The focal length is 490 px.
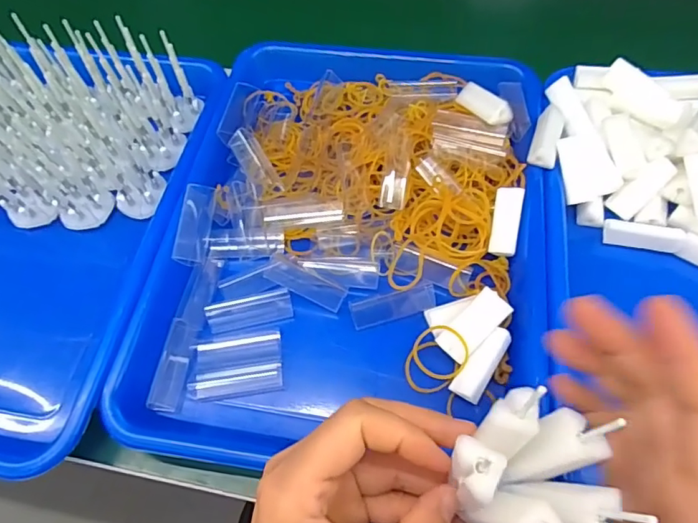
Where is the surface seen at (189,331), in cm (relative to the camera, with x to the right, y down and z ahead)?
(-10.5, 4.6, 32.4)

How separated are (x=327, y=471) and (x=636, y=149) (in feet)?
0.953

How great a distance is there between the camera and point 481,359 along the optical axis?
0.948 ft

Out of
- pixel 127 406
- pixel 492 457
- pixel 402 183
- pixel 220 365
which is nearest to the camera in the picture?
pixel 492 457

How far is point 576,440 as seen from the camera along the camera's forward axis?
178mm

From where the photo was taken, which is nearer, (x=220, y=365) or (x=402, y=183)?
(x=220, y=365)

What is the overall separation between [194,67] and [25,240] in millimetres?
191

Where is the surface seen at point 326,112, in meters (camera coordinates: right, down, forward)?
(-0.019, -0.122, 0.403)

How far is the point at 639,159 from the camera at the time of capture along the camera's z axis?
328 millimetres

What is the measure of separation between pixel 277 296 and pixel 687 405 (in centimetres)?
23.2

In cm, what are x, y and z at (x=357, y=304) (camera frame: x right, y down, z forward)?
(0.5, 2.8, 32.1)

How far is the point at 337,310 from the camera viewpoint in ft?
1.068

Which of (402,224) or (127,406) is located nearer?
(127,406)

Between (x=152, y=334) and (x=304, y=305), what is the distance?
0.097m

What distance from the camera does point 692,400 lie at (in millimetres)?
177

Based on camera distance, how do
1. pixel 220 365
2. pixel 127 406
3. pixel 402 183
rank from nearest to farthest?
pixel 127 406
pixel 220 365
pixel 402 183

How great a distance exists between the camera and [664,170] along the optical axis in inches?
13.22

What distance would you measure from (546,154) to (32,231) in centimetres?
37.6

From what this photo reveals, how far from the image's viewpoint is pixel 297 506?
0.586 feet

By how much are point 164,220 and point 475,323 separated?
0.703ft

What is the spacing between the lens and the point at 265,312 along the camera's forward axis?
0.329m

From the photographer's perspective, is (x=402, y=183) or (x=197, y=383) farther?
(x=402, y=183)

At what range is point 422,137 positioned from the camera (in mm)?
373
